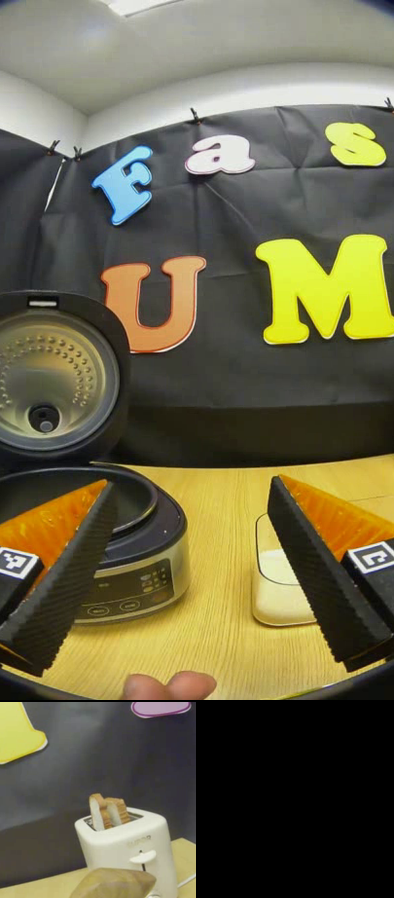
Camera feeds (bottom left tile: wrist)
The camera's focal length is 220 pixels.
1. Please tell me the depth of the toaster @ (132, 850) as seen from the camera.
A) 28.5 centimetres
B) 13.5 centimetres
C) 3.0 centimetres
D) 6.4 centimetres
A) 28.5 centimetres
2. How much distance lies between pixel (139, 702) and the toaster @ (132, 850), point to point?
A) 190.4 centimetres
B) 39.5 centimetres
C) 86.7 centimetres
B) 39.5 centimetres
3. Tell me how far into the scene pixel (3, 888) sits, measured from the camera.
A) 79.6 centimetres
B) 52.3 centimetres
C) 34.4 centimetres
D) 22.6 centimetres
B) 52.3 centimetres
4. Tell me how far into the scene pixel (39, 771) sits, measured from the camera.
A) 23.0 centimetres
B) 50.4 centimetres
B) 50.4 centimetres
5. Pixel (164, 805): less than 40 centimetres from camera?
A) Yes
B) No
B) No
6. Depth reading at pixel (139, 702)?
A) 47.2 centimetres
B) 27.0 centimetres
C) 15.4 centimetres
A) 47.2 centimetres
